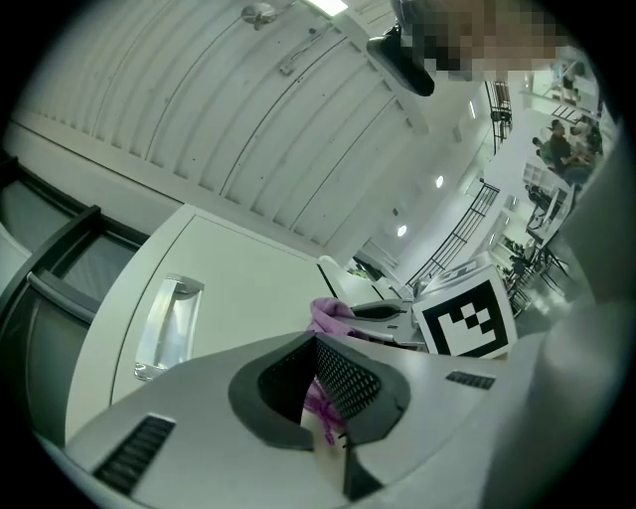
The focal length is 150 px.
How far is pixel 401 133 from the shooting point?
1223 mm

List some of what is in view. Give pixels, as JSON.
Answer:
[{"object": "door handle", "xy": [164, 327]}]

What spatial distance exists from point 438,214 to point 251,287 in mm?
7598

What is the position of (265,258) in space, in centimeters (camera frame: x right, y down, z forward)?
(-9.4, 0.8, 26.4)

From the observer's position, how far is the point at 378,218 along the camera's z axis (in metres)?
1.489

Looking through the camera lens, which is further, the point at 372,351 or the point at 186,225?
the point at 186,225

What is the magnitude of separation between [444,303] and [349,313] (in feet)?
0.410

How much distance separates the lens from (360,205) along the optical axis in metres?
1.568

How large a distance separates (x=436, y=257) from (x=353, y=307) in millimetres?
7135

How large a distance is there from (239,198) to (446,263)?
7.175m

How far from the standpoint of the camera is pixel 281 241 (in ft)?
4.361

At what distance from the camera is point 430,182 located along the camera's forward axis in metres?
4.541

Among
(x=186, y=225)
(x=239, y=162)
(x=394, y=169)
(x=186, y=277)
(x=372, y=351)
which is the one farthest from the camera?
(x=394, y=169)

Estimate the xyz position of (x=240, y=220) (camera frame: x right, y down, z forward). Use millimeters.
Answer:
(-599, -270, 1081)

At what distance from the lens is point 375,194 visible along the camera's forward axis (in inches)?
57.67

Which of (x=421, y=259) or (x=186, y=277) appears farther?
(x=421, y=259)

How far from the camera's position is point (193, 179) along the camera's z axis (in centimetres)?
90.3

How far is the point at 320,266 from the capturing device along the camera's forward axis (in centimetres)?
38.2
